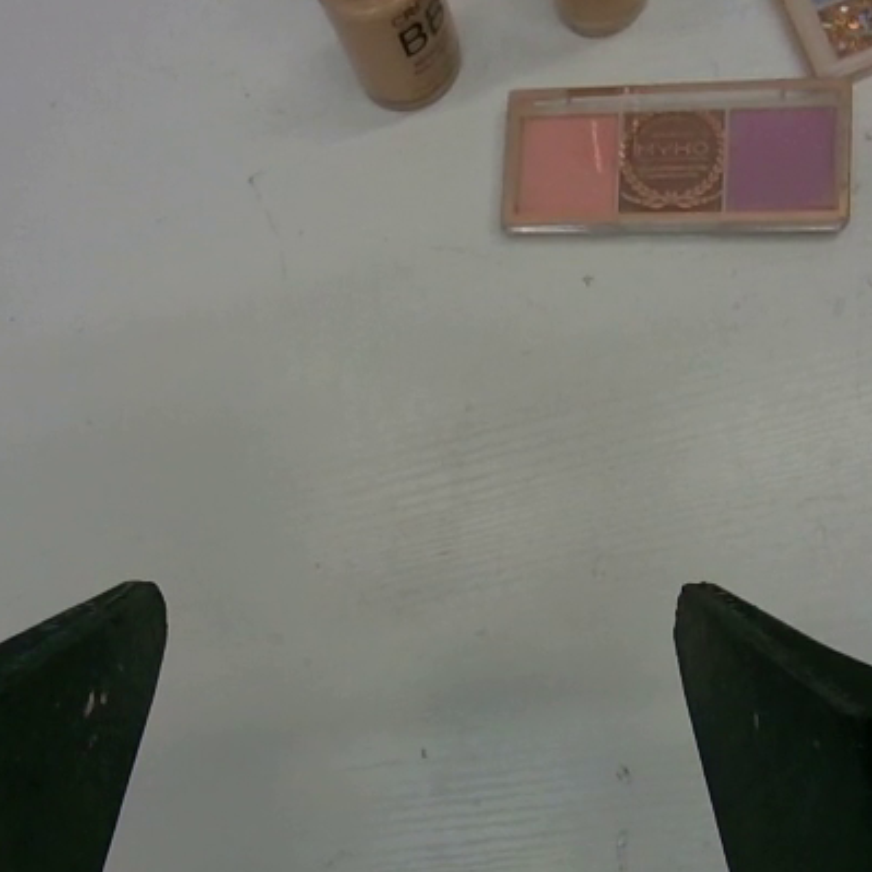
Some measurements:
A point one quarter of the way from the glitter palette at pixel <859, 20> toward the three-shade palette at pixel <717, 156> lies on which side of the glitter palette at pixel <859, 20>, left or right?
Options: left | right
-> left
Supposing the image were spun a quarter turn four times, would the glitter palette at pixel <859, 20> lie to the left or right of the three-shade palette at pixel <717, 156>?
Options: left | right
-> right
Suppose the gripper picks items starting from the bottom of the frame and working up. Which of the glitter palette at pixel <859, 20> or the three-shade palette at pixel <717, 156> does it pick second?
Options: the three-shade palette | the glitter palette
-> the glitter palette
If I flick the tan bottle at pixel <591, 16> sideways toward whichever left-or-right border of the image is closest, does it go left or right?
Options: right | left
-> right
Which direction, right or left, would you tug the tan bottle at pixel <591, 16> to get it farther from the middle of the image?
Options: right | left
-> right
